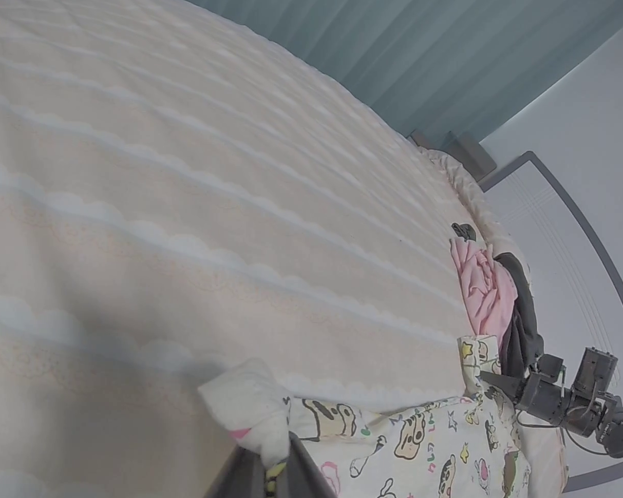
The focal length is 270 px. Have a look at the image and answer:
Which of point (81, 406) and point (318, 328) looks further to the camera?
point (318, 328)

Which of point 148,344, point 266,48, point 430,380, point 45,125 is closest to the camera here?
point 148,344

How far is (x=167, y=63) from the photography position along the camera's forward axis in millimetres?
300

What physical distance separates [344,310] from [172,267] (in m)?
0.15

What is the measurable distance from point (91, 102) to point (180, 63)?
189mm

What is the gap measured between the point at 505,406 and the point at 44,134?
2.175 feet

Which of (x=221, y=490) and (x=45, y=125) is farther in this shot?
(x=45, y=125)

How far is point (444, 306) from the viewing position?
0.39m

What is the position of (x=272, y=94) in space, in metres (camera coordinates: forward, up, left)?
(0.435, 0.267, 0.058)

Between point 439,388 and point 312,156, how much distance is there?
335mm

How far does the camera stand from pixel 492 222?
93.2cm

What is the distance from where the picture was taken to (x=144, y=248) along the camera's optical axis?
0.471ft

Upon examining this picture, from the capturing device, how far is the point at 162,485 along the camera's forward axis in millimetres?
77

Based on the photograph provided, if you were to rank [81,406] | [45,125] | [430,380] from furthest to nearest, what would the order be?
[430,380] > [45,125] > [81,406]

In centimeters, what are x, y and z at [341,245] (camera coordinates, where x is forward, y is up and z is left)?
(28.6, 0.4, -3.1)

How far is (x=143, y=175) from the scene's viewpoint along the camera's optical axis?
174 mm

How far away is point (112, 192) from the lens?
0.15 meters

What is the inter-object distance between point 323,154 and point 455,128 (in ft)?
5.04

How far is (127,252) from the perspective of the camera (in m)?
0.14

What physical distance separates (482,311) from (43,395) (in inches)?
22.44

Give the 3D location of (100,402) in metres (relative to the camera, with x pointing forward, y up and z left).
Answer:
(0.084, -0.067, 0.094)

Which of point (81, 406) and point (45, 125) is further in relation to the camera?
point (45, 125)

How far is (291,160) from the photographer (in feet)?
1.07
